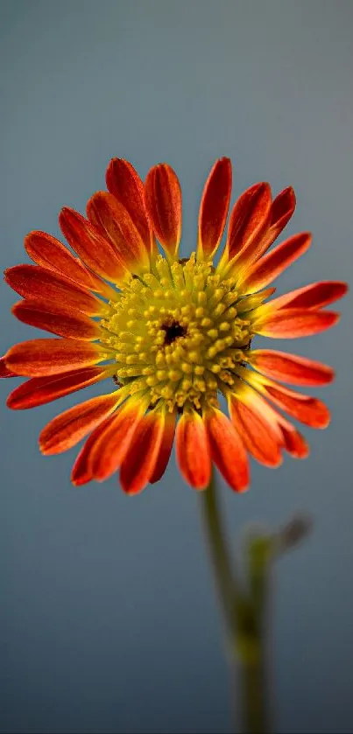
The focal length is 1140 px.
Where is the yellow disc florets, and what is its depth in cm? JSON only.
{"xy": [178, 332], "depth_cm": 13.7}
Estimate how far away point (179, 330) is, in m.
0.14
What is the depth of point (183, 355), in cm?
13.4
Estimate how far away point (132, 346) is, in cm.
13.9
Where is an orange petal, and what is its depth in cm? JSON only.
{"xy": [54, 387], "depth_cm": 13.1}
